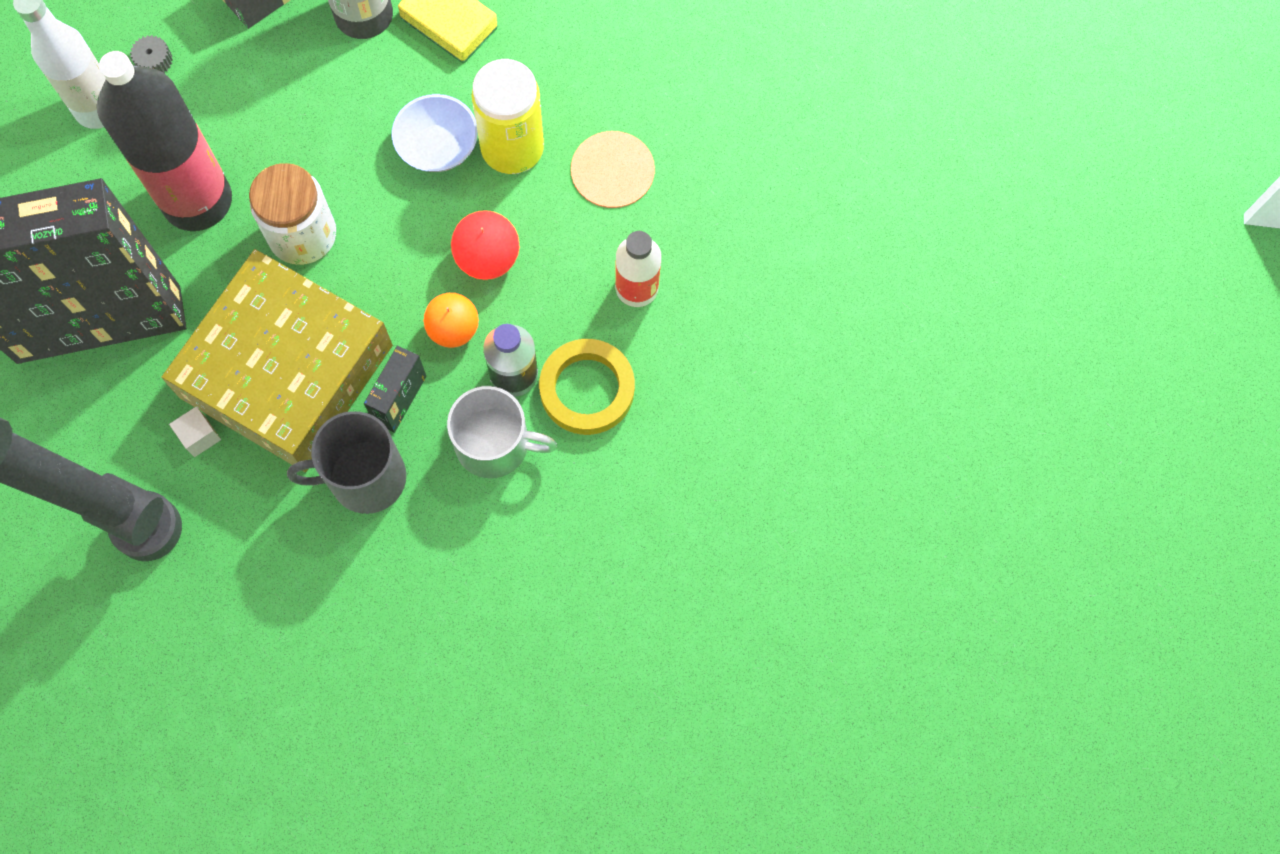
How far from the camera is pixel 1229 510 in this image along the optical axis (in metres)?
1.71

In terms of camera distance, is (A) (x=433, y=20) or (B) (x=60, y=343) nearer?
(B) (x=60, y=343)

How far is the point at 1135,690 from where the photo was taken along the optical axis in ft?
5.39

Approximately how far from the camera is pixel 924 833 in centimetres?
159.2

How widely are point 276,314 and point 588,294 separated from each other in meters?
0.37

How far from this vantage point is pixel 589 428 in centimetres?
169.5

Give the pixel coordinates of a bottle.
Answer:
(64,61)

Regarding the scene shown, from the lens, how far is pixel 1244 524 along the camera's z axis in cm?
170.2

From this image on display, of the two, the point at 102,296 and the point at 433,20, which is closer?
the point at 102,296

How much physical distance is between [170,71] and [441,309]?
1.646ft

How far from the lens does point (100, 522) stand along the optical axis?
5.037 ft

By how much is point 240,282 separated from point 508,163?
0.35 m

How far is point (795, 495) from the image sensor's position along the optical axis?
1.70m

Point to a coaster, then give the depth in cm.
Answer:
[612, 169], 181.5 cm

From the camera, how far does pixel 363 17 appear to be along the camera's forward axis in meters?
1.82

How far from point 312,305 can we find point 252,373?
10.4cm

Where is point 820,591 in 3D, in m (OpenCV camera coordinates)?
(0.206, 0.188, 1.669)

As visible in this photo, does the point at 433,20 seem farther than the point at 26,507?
Yes

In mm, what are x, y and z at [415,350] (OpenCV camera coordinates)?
(-268, -91, 1744)
